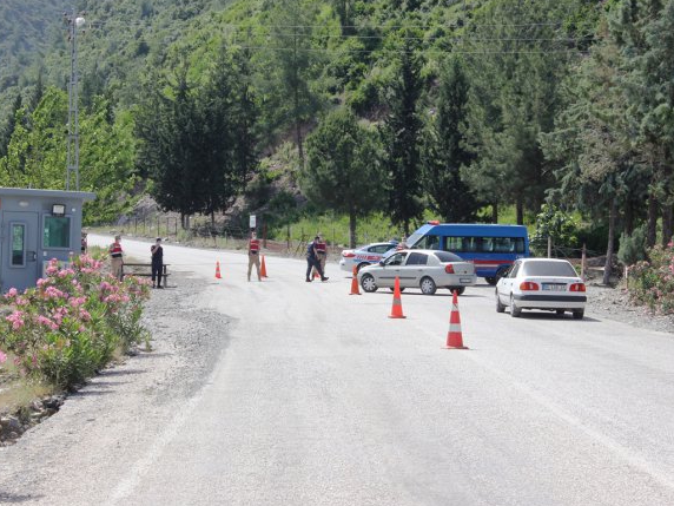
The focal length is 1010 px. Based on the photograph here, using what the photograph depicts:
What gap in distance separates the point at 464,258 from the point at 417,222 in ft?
95.5

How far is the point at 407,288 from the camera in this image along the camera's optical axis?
124 ft

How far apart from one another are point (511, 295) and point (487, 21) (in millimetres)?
42818

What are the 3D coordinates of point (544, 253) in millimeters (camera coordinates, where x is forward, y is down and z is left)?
(54828, 0, -11348)

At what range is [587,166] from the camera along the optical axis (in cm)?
4203

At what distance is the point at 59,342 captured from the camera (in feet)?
46.1

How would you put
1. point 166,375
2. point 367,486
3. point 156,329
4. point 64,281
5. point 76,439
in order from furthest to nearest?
1. point 156,329
2. point 64,281
3. point 166,375
4. point 76,439
5. point 367,486

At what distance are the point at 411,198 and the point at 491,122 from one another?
9.32 metres

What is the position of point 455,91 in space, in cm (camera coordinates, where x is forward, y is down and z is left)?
(6585, -1057, -775)

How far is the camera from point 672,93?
93.8 feet

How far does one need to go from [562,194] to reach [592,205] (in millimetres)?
1458

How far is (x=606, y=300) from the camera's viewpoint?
36.2m

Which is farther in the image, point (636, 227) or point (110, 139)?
point (110, 139)

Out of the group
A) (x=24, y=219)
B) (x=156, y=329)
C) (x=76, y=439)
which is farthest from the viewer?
(x=24, y=219)

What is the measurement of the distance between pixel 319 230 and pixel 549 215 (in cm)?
2775

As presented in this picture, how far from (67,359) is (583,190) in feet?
115

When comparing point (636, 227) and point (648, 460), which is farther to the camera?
point (636, 227)

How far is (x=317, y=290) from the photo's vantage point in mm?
36628

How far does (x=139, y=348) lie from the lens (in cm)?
1940

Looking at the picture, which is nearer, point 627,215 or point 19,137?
point 627,215

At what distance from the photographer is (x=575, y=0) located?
245ft

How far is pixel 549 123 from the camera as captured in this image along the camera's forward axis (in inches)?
2223

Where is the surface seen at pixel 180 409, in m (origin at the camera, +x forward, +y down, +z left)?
(11.84, 1.84, 1.84)
